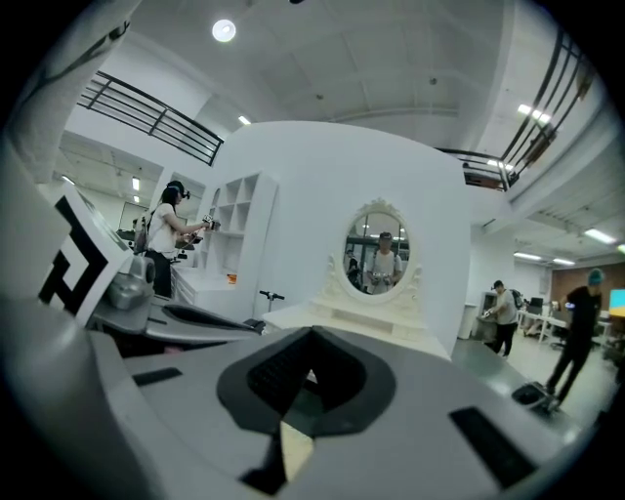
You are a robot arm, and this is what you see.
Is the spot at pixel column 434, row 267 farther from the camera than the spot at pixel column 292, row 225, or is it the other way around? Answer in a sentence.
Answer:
Between the spot at pixel column 434, row 267 and the spot at pixel column 292, row 225, the more distant from the lens is the spot at pixel column 292, row 225.
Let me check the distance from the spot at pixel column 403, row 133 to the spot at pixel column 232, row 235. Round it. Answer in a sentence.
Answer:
Between the spot at pixel column 403, row 133 and the spot at pixel column 232, row 235, the distance is 5.2 meters.
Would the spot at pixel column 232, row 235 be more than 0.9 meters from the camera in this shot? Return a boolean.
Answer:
True
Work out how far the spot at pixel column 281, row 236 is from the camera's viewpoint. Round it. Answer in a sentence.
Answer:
Looking through the camera, the spot at pixel column 281, row 236 is about 1.3 meters away.
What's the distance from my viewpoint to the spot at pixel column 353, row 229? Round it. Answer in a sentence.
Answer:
The z-distance from the camera to the spot at pixel column 353, row 229 is 1.0 meters.
